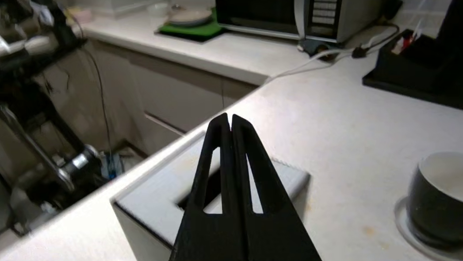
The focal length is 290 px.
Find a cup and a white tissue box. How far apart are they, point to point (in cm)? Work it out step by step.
Cup: pixel (448, 202), depth ≈ 30.2 cm
White tissue box: pixel (160, 197), depth ≈ 25.4 cm
Difference across the image ≈ 29.4 cm
Depth difference = 30.2 - 25.4 = 4.8 cm
Total distance = sqrt(difference across the image^2 + depth difference^2) = sqrt(29.4^2 + 4.8^2) = 29.8 cm
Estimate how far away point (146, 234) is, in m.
0.234
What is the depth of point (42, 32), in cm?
131.3
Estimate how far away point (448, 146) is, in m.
0.499
